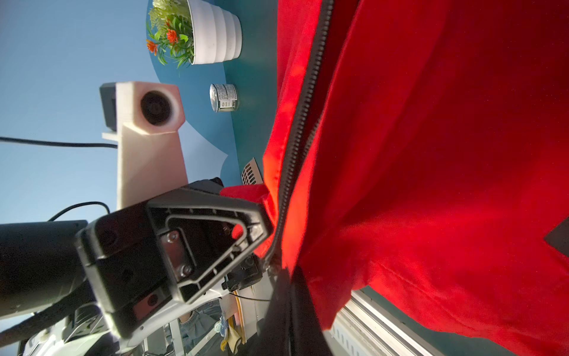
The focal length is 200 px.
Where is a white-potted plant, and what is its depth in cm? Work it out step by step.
Location: (194, 32)
Opposite edges: (148, 33), (241, 33)
Size in pixels = 241 - 148 = 93 px
True size: about 20.0 cm
Depth = focal length * true size / size in pixels = 200 * 20.0 / 93 = 43.0 cm
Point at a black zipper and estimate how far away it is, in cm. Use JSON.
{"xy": [299, 142], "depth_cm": 7.9}
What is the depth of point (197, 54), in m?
0.45
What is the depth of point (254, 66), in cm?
46.8
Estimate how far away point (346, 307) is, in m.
0.33
